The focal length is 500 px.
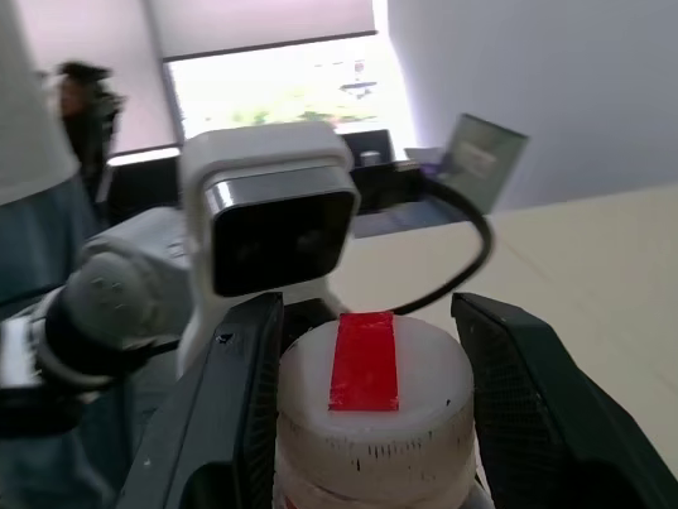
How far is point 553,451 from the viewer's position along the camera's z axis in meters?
0.06

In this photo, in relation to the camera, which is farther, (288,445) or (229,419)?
(288,445)

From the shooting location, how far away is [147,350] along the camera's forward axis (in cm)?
25.2

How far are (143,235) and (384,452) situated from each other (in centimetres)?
18.0

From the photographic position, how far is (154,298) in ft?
0.73

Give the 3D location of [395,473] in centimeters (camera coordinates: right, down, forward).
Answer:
(0.9, 3.5, 8.0)

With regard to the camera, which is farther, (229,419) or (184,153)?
(184,153)

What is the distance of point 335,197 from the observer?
127mm

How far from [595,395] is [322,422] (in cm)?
4.0

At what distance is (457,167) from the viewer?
42.80 inches

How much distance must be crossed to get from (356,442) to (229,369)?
0.02 metres

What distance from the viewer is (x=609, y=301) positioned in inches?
19.63

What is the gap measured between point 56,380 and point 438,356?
0.793 ft

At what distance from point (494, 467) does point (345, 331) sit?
0.115 feet

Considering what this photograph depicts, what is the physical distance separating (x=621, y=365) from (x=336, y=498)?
405 millimetres

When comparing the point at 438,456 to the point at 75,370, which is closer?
the point at 438,456

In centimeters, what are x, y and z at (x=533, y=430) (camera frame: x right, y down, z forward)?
(2.6, 2.4, 6.7)

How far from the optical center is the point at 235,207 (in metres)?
0.12

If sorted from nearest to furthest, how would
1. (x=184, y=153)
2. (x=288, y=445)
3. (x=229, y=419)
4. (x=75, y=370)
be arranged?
(x=229, y=419) → (x=288, y=445) → (x=184, y=153) → (x=75, y=370)

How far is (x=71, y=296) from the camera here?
0.759ft

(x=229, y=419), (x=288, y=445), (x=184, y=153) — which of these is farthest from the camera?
(x=184, y=153)

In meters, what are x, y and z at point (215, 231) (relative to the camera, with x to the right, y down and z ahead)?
(-0.030, -0.005, 0.120)

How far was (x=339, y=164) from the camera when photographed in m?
0.13
